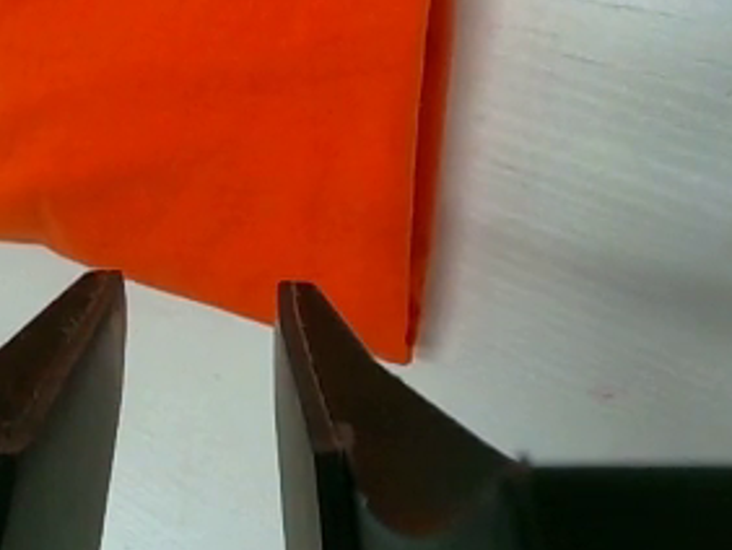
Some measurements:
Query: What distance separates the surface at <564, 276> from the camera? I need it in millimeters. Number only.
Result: 273
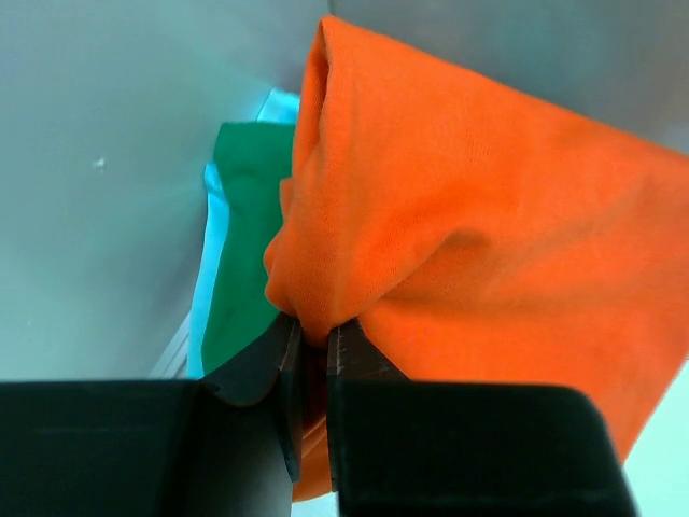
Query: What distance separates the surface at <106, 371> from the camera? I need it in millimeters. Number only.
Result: 318
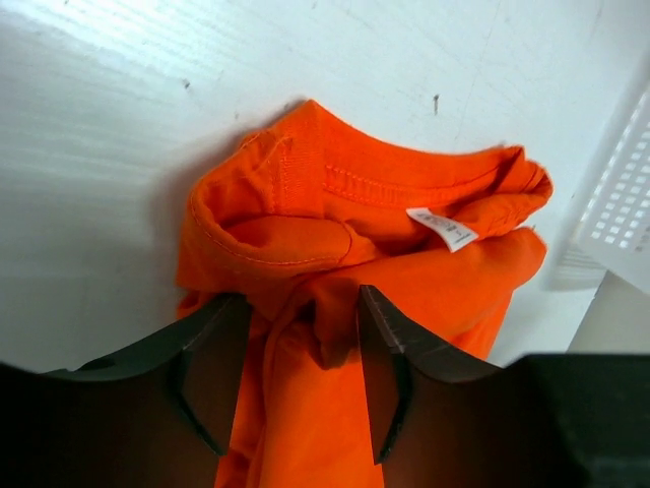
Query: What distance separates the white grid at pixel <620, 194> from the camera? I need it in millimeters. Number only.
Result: 388
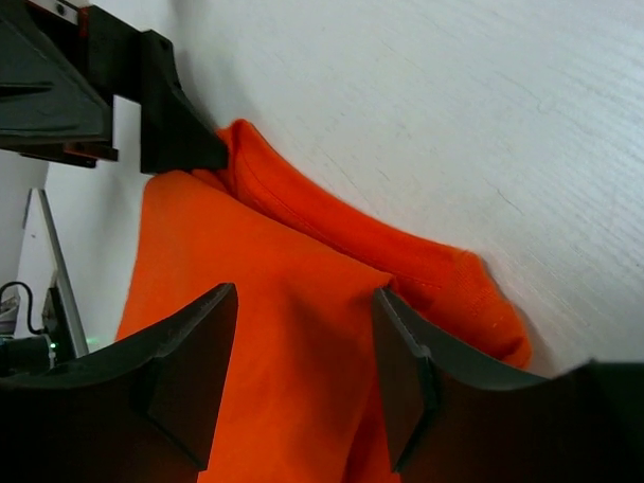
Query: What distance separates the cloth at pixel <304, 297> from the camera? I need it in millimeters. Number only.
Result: 178
